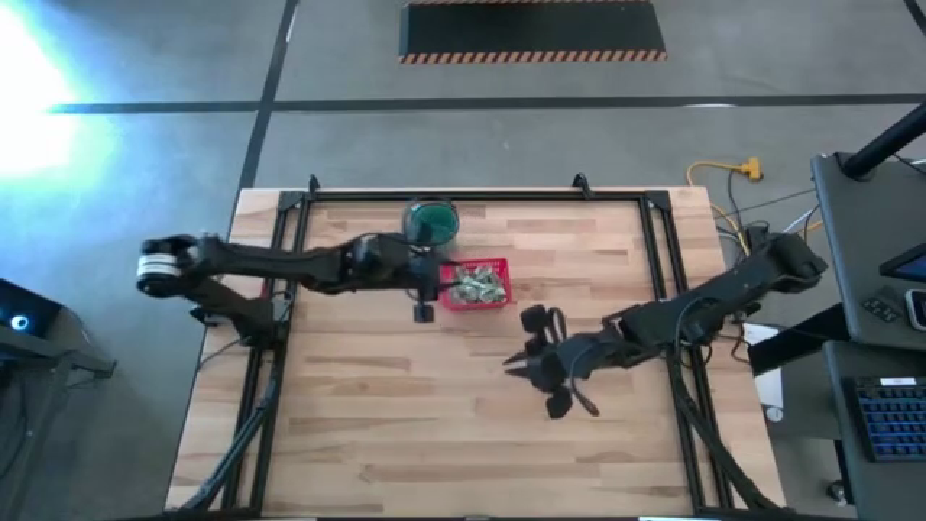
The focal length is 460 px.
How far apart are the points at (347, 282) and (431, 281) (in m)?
0.14
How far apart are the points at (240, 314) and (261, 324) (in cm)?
4.8
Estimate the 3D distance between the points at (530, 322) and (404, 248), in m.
0.24
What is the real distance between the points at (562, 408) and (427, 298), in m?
0.30
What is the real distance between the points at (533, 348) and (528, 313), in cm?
6.2
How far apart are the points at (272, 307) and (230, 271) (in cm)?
25.7
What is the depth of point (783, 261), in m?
0.69
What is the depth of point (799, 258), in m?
0.67
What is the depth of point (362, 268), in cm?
76.1
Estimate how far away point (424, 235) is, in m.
0.84
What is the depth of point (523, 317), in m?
0.77
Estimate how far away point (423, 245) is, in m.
0.87
